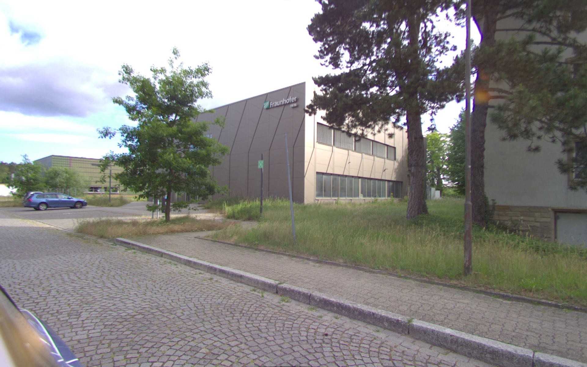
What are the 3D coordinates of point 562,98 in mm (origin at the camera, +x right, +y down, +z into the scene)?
(6018, -1799, 6703)

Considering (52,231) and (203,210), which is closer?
(52,231)

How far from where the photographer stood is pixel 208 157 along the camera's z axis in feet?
40.8

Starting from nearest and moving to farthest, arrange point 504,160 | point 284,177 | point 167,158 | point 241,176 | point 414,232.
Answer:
point 414,232
point 167,158
point 504,160
point 284,177
point 241,176

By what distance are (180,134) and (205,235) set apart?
4.64 meters

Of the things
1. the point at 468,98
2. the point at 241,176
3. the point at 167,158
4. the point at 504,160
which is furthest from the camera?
the point at 241,176

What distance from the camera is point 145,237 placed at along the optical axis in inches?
387

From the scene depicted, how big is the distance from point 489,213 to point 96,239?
50.1ft

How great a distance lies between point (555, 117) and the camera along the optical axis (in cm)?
669

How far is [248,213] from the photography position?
54.8ft

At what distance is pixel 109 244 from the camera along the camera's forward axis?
9390mm

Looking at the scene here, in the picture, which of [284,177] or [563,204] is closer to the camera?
[563,204]

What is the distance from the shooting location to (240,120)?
95.6 feet

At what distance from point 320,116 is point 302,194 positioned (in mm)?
12902

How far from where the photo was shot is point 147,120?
514 inches

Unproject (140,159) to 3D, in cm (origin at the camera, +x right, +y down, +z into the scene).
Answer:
(-619, -93, 1276)

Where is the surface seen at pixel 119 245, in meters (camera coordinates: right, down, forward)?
(-5.23, 1.88, 9.40)

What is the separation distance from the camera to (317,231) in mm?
7883

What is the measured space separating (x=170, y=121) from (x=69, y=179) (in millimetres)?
69253

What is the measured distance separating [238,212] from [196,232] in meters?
6.46

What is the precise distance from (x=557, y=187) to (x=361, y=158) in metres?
17.7

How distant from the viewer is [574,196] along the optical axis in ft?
44.5

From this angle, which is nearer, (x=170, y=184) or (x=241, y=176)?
(x=170, y=184)
